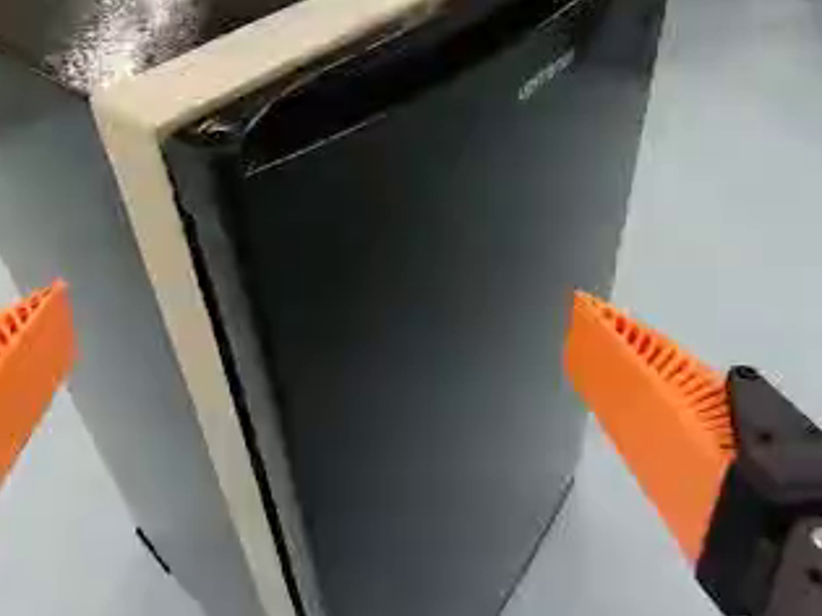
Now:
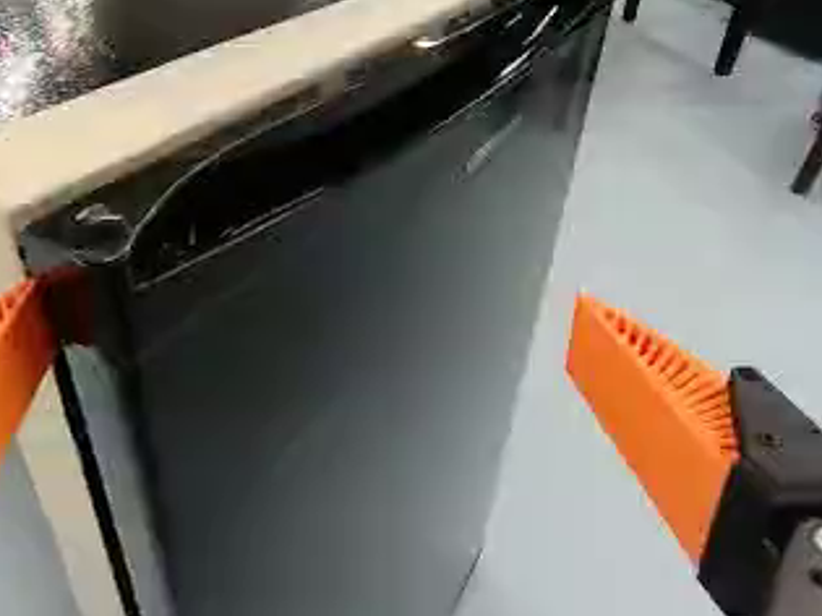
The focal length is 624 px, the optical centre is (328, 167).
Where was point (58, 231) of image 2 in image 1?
[190, 136]
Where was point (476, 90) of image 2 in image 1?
[531, 23]
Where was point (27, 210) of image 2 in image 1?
[168, 125]
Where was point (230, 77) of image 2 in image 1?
[311, 25]
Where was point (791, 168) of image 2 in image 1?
out of view
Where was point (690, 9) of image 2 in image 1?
out of view
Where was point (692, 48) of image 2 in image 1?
out of view
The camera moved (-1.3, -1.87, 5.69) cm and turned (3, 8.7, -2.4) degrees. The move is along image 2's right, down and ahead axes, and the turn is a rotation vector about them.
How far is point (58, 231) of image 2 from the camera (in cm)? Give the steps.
Same point in image 1: (190, 136)
Lens distortion: small
Corrected for the turn = (190, 136) rotated by (-3, -8.7, 2.4) degrees = (87, 160)
Shift in y = 160 - 231 = -71 px
Pixels from centre = 160 - 167 = -7 px
Depth = (focal length * move down - pixels from centre * move ahead) / shift = (624 * (-1.87) - (-7) * 5.69) / (-71) = (-1166.88 - (-39.83)) / (-71) = -1127.05 / (-71) = 15.9 cm
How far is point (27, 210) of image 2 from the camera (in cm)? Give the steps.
Same point in image 1: (168, 125)
Lens distortion: small
Corrected for the turn = (168, 125) rotated by (-3, -8.7, 2.4) degrees = (64, 147)
Shift in y = 147 - 210 = -63 px
Pixels from centre = 147 - 167 = -20 px
Depth = (focal length * move down - pixels from centre * move ahead) / shift = (624 * (-1.87) - (-20) * 5.69) / (-63) = (-1166.88 - (-113.8)) / (-63) = -1053.08 / (-63) = 16.7 cm
